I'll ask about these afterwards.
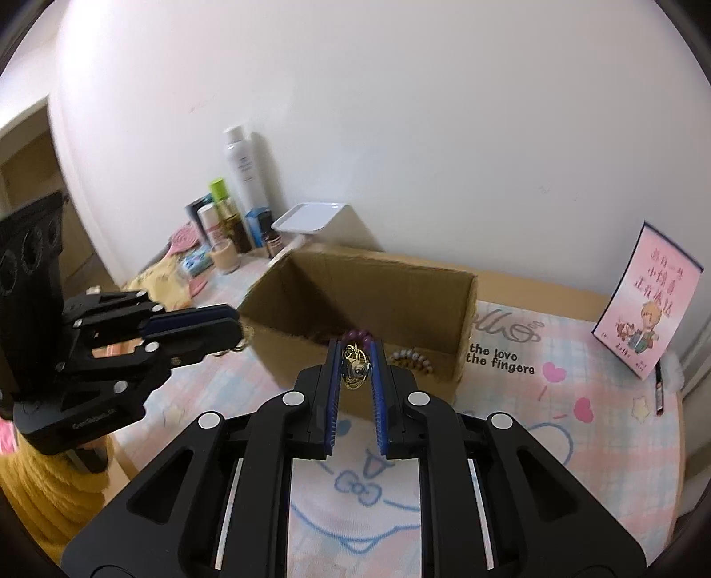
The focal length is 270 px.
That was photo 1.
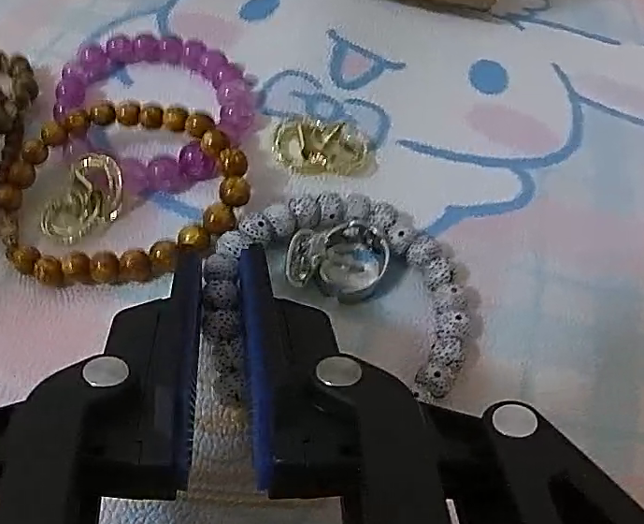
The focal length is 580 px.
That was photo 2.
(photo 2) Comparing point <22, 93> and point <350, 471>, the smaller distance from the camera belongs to point <350, 471>.
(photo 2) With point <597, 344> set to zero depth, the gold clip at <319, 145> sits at 2.4 centimeters.
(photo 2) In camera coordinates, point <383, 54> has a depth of 18.9 centimeters.
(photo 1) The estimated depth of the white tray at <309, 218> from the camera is 41.7 centimeters.
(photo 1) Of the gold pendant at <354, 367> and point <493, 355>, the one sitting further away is point <493, 355>.
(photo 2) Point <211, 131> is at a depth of 14.6 centimeters.
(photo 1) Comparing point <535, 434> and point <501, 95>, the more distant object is point <501, 95>.
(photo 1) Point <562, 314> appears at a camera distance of 28.6 centimeters.
